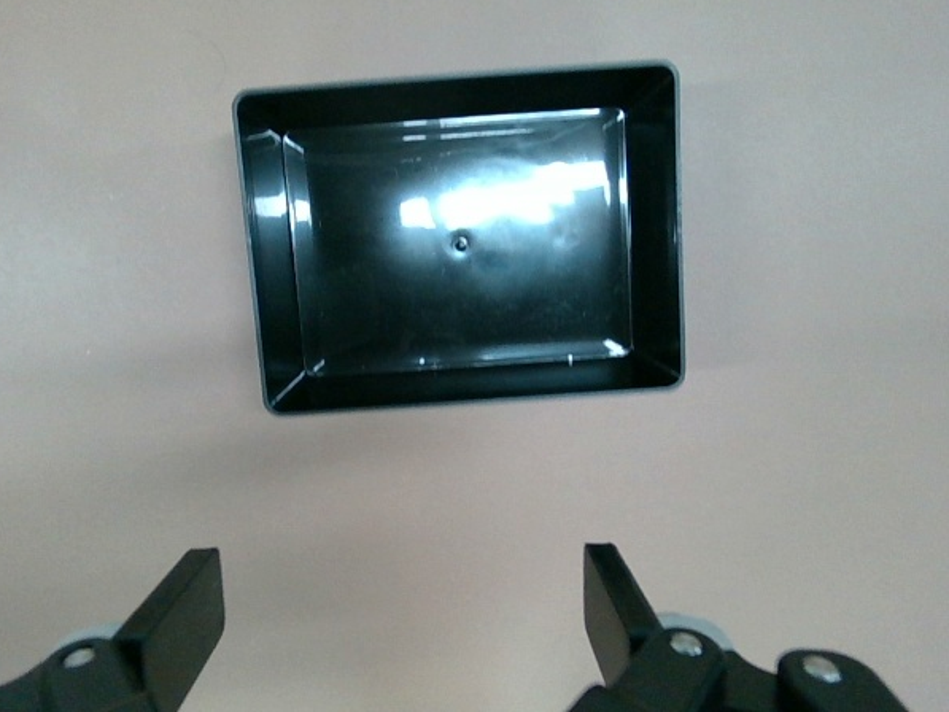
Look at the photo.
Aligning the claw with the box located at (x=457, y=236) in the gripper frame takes 26 millimeters to the right and 101 millimeters up.
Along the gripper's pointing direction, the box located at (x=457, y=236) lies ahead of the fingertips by 397 millimeters.
